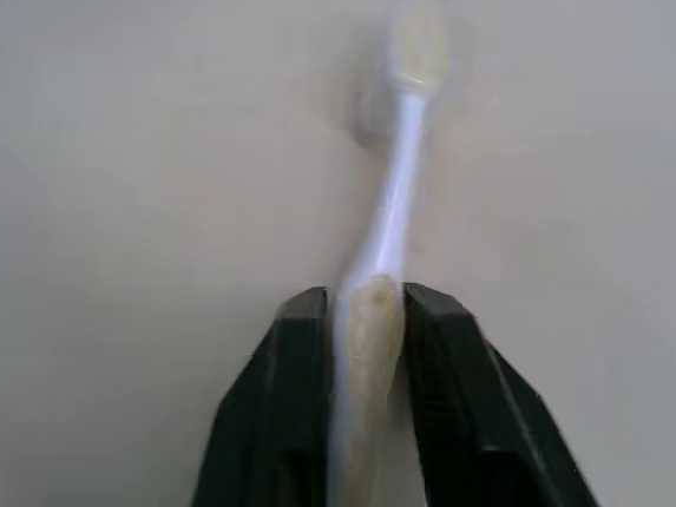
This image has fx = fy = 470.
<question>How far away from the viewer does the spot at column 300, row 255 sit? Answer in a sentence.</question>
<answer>Relative to the camera, the spot at column 300, row 255 sits at a depth of 10.9cm.</answer>
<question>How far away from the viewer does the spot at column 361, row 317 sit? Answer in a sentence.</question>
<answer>Relative to the camera, the spot at column 361, row 317 sits at a depth of 8.4cm.</answer>
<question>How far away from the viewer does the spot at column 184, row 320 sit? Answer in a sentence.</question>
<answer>Relative to the camera, the spot at column 184, row 320 sits at a depth of 10.3cm.</answer>
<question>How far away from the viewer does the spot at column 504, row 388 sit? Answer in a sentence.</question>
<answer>Relative to the camera, the spot at column 504, row 388 sits at a depth of 6.4cm.</answer>
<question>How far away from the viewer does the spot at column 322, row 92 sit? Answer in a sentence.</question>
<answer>Relative to the camera, the spot at column 322, row 92 sits at a depth of 12.1cm.</answer>
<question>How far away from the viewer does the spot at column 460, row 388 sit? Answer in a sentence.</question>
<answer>Relative to the camera, the spot at column 460, row 388 sits at a depth of 6.3cm.</answer>
